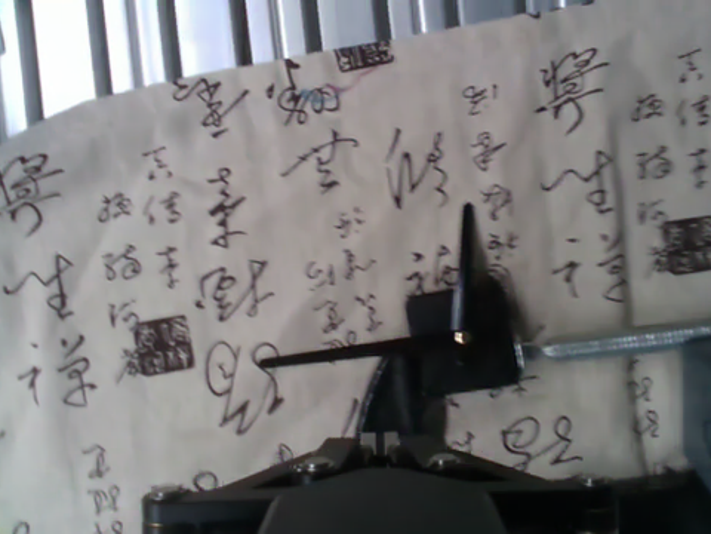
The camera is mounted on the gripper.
Question: how far away is pixel (310, 101) from the camera in this shot
(Unit: cm)
Answer: 37.3

Question: how far away is pixel (576, 232) from the camera in this shot
(Unit: cm)
Answer: 36.6

Question: how far away is pixel (92, 506) from the camera in this shot
(Unit: cm)
Answer: 37.6

Question: how far away is pixel (295, 196) from the camera in this shot
(Unit: cm)
Answer: 37.3

Question: how far away is pixel (286, 404) from the camera in this shot
(Unit: cm)
Answer: 37.1

